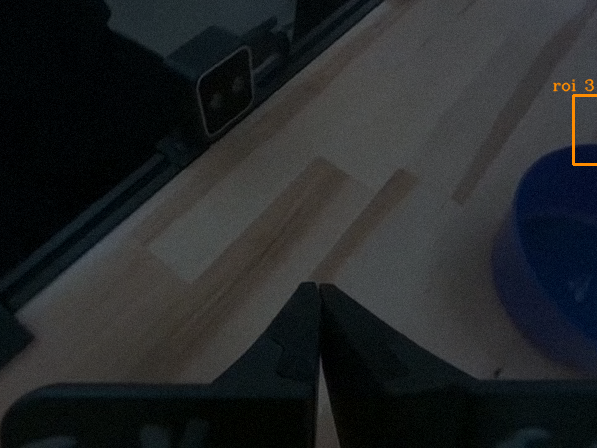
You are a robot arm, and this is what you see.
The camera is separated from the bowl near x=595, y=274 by 22.3cm.
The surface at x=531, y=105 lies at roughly 28.5cm from the camera.
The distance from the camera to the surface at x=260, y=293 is 20.0cm.
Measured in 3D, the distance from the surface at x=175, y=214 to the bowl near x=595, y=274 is 22.9cm.
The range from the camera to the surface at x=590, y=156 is 21.4cm.
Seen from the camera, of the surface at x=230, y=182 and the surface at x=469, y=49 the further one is the surface at x=469, y=49.
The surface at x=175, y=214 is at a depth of 21.8cm.
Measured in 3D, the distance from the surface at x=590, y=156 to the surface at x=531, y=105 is 8.7cm.
